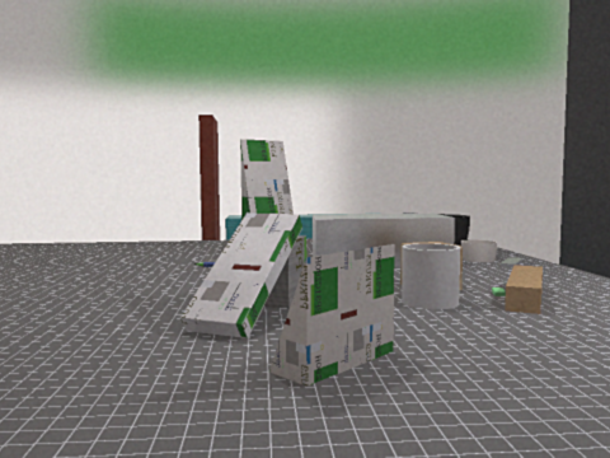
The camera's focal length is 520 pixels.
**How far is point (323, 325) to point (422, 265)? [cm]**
21

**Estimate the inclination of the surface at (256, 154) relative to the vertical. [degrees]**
14

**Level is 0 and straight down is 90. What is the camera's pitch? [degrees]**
5

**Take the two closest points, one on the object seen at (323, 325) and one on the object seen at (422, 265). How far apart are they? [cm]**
13

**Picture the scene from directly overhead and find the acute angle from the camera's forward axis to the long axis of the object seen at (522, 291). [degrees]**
25

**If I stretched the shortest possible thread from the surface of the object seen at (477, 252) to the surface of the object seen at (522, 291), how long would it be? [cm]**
18

